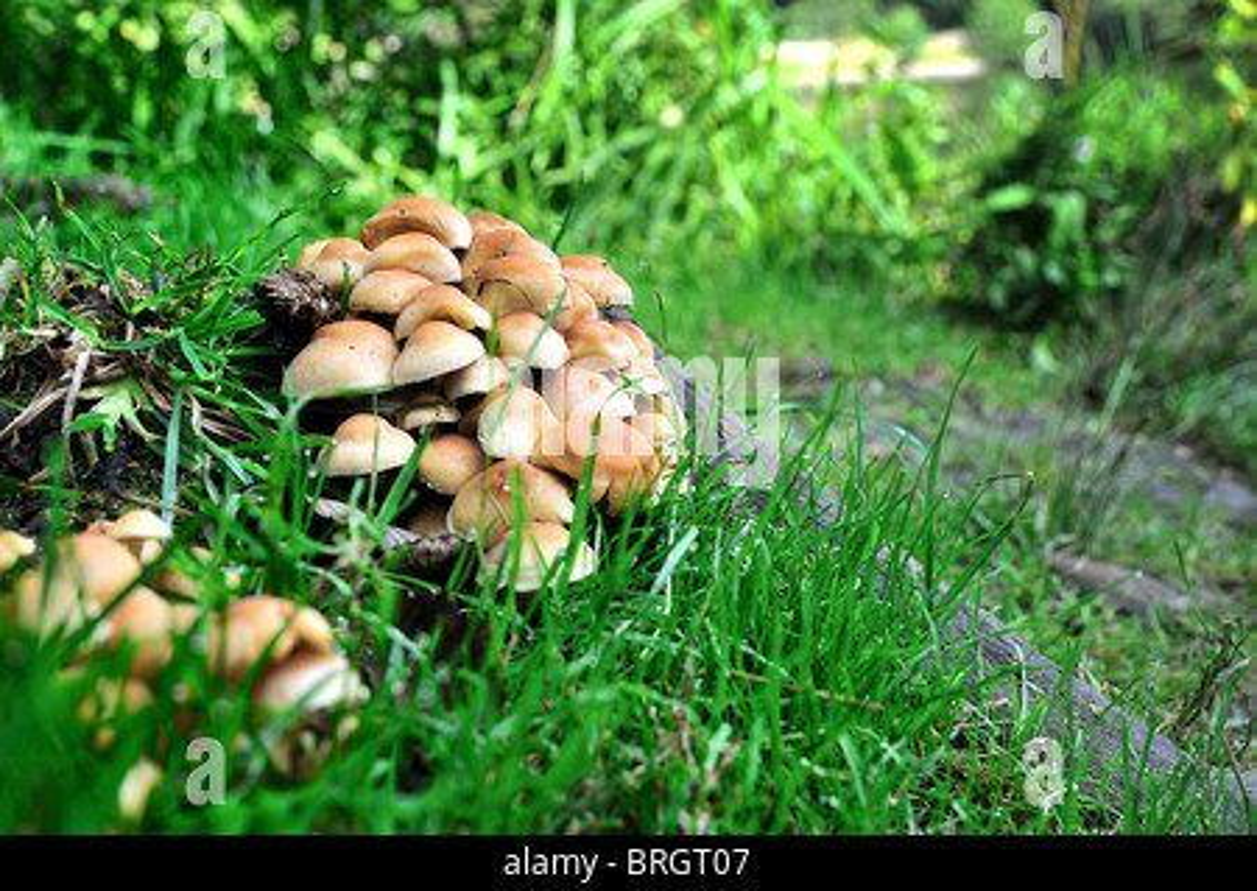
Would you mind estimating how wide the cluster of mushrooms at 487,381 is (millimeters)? Around 148 mm across.
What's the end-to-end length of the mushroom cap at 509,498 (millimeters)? Around 42 mm long.
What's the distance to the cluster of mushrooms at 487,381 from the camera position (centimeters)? Depth: 49.2 cm.
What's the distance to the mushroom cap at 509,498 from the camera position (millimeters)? Looks like 473 mm.
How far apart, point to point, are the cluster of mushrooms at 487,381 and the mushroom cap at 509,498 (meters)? approx 0.047 m
